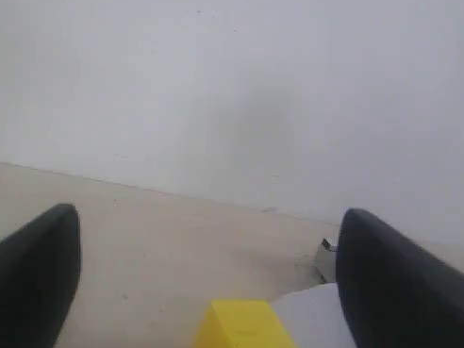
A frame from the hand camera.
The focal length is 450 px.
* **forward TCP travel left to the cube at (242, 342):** 18.1 centimeters
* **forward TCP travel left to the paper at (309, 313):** 30.3 centimeters
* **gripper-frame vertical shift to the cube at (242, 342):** down 21.5 centimeters
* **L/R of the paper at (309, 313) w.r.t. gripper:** right
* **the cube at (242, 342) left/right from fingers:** right 2.7 centimeters
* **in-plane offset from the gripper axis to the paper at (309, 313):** right 11.4 centimeters, down 29.6 centimeters
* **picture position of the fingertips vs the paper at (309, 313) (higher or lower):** higher
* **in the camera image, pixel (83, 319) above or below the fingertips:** below
